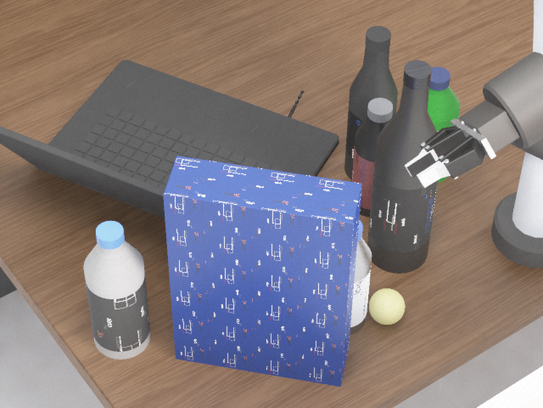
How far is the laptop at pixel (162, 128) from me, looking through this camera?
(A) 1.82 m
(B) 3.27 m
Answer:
A
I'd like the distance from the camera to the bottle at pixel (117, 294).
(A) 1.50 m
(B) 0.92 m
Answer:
A
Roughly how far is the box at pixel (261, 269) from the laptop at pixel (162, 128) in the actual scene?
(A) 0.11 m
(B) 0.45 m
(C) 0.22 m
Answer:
B
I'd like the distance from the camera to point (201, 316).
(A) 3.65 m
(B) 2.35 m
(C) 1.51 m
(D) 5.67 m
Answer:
C
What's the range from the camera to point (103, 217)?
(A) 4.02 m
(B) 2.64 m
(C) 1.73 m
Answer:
C
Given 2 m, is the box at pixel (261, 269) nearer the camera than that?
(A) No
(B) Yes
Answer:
B
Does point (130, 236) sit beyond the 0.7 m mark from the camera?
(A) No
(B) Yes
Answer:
B
